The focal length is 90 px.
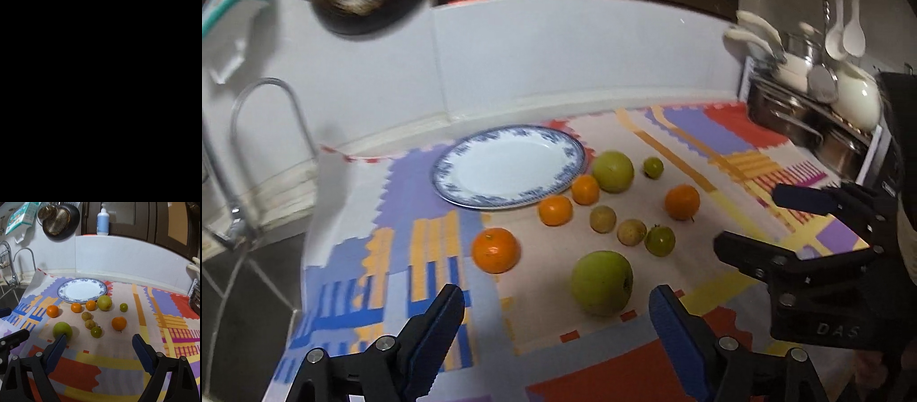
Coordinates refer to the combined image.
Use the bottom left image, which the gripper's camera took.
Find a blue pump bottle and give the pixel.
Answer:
(103, 220)

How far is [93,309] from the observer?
304 millimetres

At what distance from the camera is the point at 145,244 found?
354mm

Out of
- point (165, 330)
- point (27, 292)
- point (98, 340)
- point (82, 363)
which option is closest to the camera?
point (82, 363)

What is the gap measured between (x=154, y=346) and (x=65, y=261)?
561mm

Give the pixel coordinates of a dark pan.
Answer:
(61, 222)

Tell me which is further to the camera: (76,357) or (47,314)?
(47,314)

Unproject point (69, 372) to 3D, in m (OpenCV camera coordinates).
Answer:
(-0.064, 0.143, 0.147)

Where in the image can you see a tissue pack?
(19, 217)

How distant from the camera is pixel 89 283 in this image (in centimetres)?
46.9

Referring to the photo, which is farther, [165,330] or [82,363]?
[165,330]

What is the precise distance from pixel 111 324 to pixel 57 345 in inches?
7.24

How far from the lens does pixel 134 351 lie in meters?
0.197

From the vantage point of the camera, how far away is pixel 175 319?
28.9 cm

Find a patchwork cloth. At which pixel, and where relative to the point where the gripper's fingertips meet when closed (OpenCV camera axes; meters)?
(113, 359), offset (0.030, 0.081, 0.054)

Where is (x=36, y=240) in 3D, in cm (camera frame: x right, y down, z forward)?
(-39.1, -39.3, 40.1)

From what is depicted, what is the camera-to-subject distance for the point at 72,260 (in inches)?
18.39

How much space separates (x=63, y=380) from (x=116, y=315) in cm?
23.8

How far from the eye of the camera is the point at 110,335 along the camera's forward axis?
9.30 inches

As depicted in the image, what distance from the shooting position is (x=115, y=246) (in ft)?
1.286

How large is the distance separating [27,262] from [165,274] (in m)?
0.896
